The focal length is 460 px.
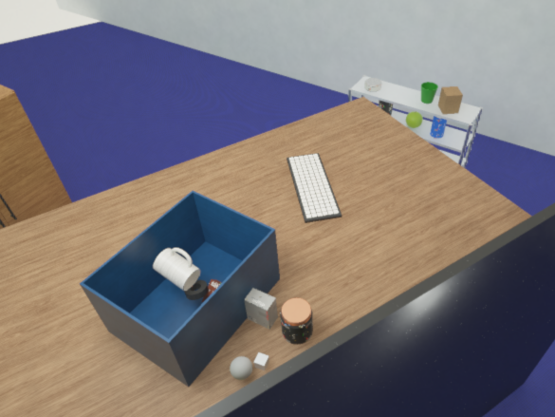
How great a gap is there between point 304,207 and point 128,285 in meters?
0.620

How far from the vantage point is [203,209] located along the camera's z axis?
139.2cm

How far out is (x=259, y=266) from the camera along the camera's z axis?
4.073ft

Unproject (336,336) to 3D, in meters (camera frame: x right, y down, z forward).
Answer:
(0.084, 0.184, 0.650)

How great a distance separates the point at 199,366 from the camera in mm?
1170

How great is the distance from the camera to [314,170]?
5.659 feet

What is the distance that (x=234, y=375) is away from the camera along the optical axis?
1139 millimetres

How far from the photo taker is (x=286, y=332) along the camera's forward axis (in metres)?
1.197

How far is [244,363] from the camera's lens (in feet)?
3.744

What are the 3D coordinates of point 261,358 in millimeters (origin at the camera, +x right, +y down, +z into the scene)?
(-41, 385, 1175)

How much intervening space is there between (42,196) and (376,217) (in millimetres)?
1759

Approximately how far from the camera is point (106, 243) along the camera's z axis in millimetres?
1543

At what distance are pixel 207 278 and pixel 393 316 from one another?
0.824 meters

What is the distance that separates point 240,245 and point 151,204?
1.478 feet

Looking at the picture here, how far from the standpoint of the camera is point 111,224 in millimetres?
1606

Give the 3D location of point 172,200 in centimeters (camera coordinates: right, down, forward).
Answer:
(-37.7, -2.7, 167.5)

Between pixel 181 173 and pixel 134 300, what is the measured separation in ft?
1.980
